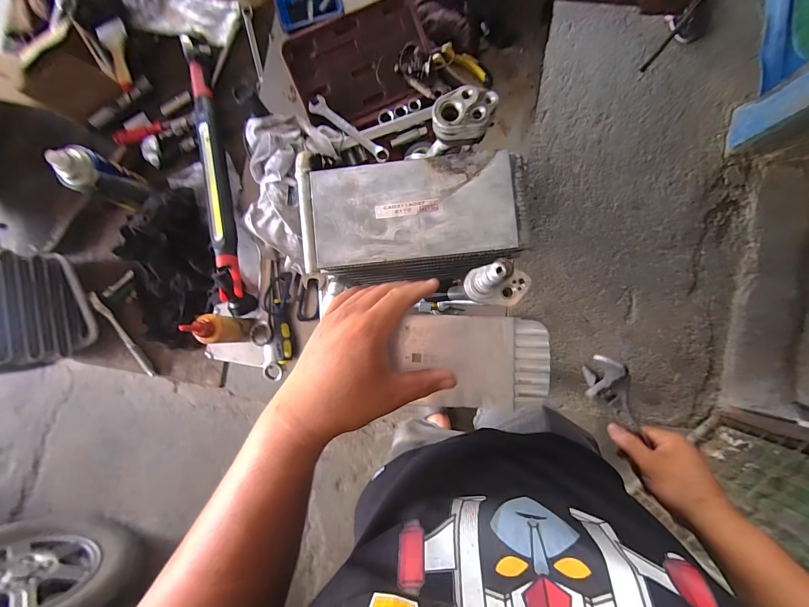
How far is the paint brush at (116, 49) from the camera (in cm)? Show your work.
Edge pixels: (105, 22), (131, 86)
True span across the view ≈ 13.4 cm
Span in the image = sqrt((131 - 105)^2 + (86 - 22)^2) = 69 px
Focal length ≈ 340 px
Distance from the camera = focal length * true span / span in the image = 340 * 13.4 / 69 = 66.0 cm
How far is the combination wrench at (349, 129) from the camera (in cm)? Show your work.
Edge pixels: (312, 101), (386, 161)
True span across the view ≈ 16.1 cm
Span in the image = sqrt((386 - 312)^2 + (161 - 101)^2) = 95 px
Distance from the camera = focal length * true span / span in the image = 340 * 16.1 / 95 = 57.6 cm
